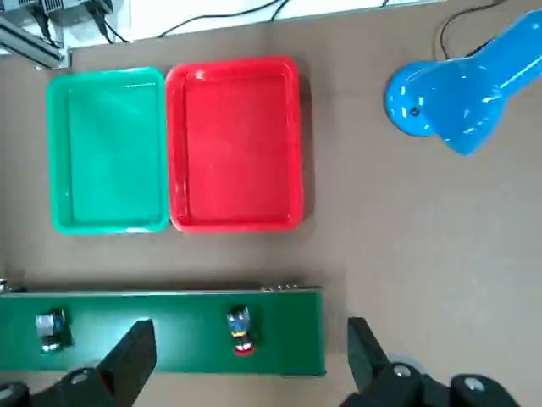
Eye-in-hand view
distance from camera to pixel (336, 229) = 641 mm
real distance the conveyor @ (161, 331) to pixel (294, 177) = 385 mm
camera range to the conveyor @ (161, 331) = 617 mm
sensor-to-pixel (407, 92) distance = 356 mm
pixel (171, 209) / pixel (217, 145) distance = 157 mm
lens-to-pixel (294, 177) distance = 625 mm
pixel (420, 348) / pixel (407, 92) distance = 498 mm
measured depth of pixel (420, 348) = 624 mm
